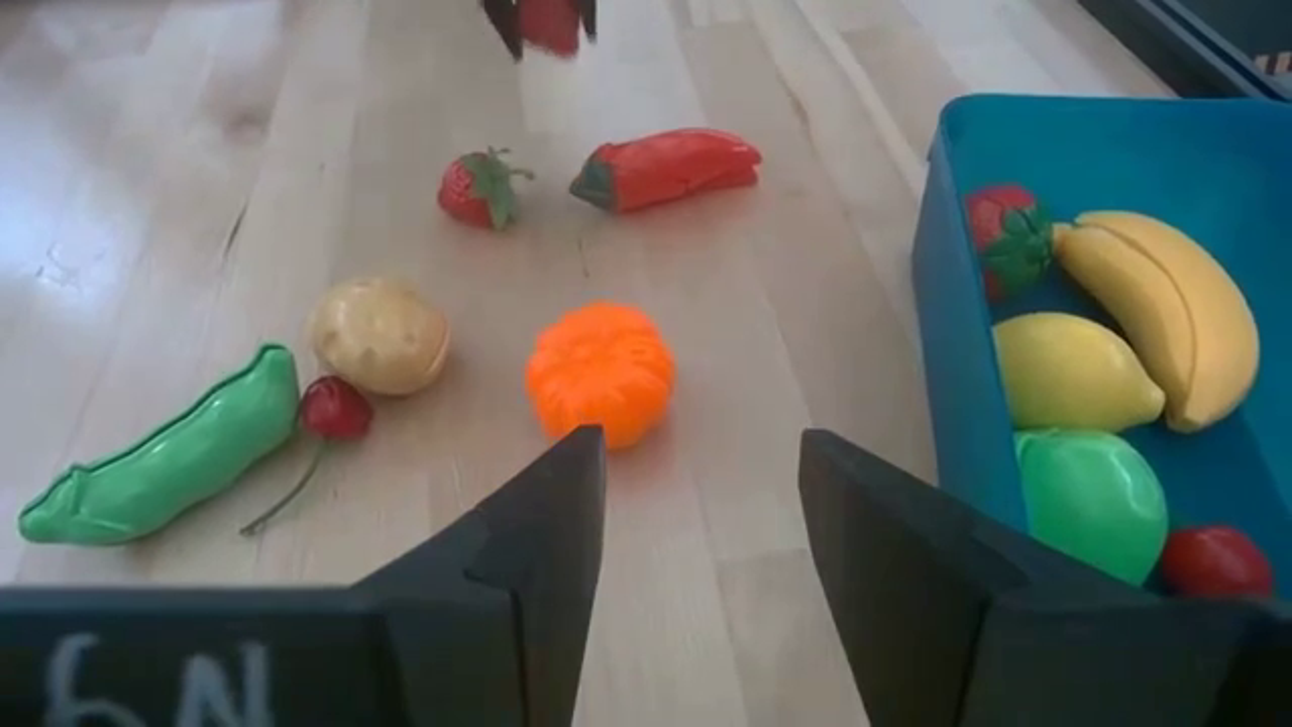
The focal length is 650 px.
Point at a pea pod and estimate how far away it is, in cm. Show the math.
Position in the image: (118, 495)
Endpoints: (151, 435), (193, 504)
Size in pixels = sqrt((193 - 151)^2 + (504 - 435)^2) = 81 px
Actual size: about 2.7 cm
Depth = focal length * actual size / size in pixels = 650 * 2.7 / 81 = 21.7 cm
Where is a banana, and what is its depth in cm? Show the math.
Position in the image: (1173, 299)
Endpoints: (1107, 213), (1236, 406)
Size in pixels = sqrt((1236 - 1107)^2 + (406 - 213)^2) = 232 px
Actual size: about 8.2 cm
Depth = focal length * actual size / size in pixels = 650 * 8.2 / 232 = 23.0 cm
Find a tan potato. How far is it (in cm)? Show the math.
Position in the image: (378, 334)
Endpoints: (325, 297), (437, 372)
Size in pixels = sqrt((437 - 325)^2 + (372 - 297)^2) = 135 px
Actual size: about 5.2 cm
Depth = focal length * actual size / size in pixels = 650 * 5.2 / 135 = 25.0 cm
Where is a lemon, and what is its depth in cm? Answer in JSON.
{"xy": [1079, 384], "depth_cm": 20.0}
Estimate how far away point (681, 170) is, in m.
0.29
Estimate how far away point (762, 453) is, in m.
0.23
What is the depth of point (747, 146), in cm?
30.1
